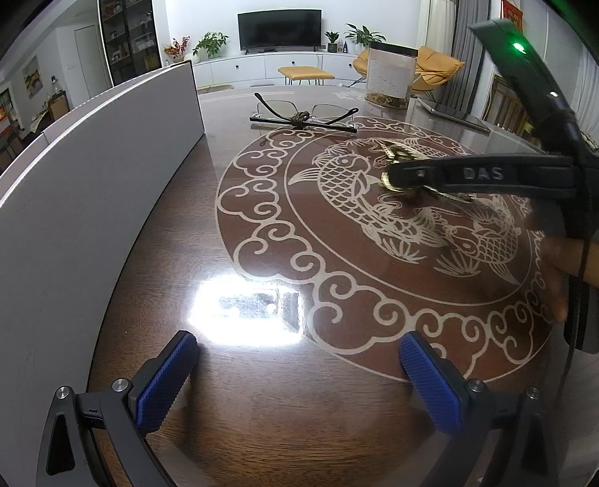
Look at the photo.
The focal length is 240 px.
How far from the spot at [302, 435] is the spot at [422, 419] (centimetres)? 5.9 centimetres
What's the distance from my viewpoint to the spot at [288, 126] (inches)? 10.7 inches
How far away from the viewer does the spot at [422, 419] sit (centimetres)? 8.2 centimetres
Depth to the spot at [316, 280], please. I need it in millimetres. 135 millimetres
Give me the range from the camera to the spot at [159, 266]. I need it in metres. 0.140 metres
